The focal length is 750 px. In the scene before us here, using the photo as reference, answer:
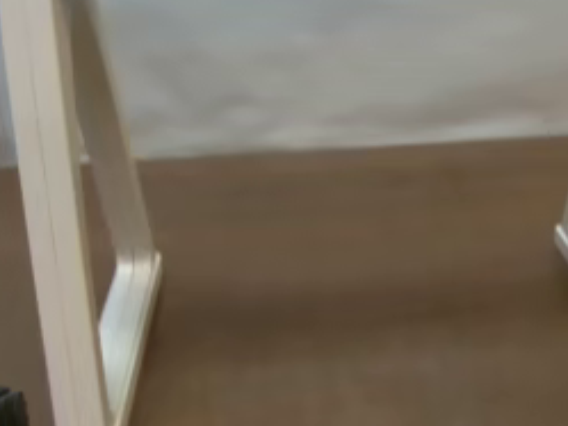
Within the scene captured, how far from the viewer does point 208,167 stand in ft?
2.08

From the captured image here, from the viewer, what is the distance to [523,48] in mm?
624

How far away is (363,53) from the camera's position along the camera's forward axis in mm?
624

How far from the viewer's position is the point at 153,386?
40.6 centimetres

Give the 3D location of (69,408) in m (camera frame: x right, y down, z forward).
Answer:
(-0.092, 0.085, 0.344)

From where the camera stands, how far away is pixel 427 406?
1.231 feet

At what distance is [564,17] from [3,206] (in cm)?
48.2

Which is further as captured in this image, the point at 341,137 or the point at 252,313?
the point at 341,137

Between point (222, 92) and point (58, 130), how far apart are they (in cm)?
33.8

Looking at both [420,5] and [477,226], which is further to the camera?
[420,5]

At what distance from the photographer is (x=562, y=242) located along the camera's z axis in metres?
0.47

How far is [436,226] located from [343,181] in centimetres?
10.0

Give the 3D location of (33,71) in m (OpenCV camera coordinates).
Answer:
(-0.098, -0.056, 0.303)

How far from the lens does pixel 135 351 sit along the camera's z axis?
0.41 metres

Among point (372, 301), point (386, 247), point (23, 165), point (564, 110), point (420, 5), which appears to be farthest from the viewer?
point (564, 110)

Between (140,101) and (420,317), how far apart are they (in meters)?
0.33

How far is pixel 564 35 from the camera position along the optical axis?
61.9 cm

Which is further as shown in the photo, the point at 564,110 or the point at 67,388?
the point at 564,110

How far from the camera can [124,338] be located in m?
0.42

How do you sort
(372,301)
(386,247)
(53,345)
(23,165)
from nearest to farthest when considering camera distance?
(23,165)
(53,345)
(372,301)
(386,247)

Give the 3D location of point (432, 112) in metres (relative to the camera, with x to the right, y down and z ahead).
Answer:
(0.132, -0.089, 0.648)

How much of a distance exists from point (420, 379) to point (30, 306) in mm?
241

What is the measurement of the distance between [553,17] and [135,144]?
37.5 centimetres
